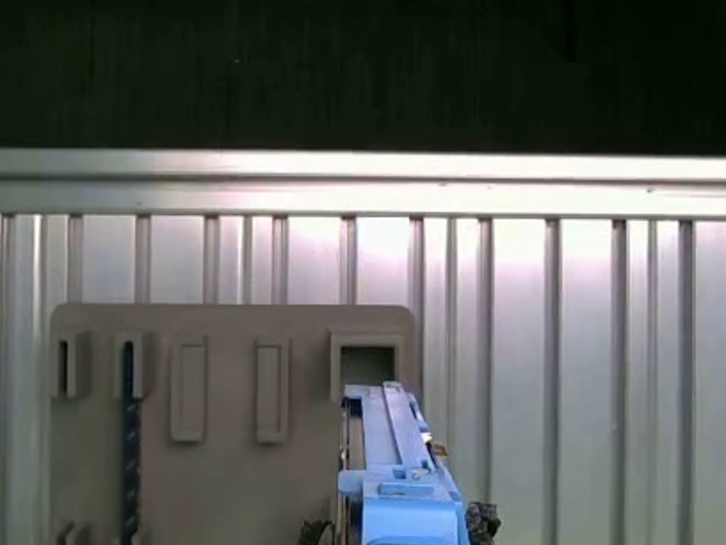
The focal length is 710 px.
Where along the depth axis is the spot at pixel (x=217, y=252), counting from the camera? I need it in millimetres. 407 mm.
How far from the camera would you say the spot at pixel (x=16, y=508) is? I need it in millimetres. 403 mm.
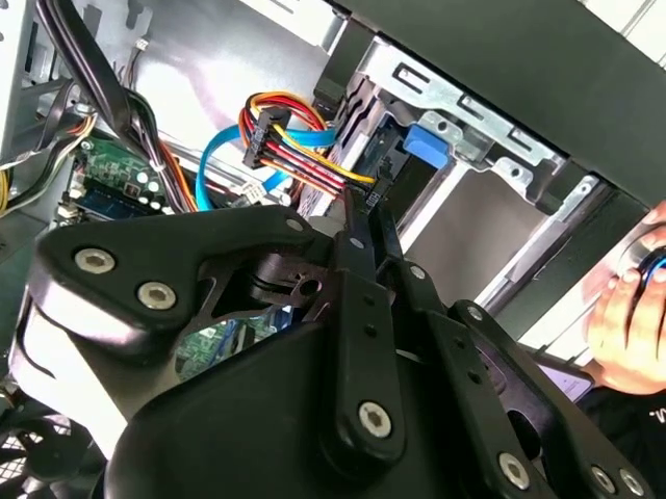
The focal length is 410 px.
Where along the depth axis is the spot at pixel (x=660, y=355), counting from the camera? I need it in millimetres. 353 mm.
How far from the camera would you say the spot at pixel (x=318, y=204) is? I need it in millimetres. 178 mm.
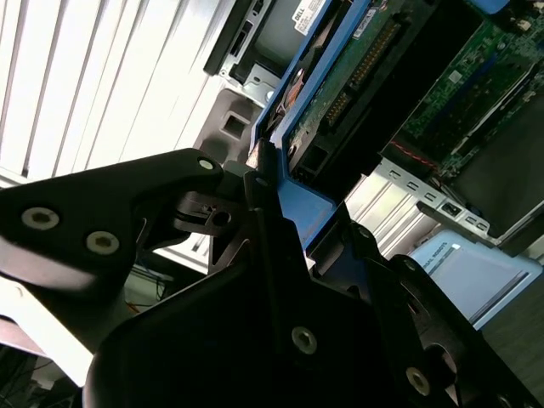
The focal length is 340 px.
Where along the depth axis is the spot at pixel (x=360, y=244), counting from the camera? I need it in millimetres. 122 mm.
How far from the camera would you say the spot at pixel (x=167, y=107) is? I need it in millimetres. 447 mm.
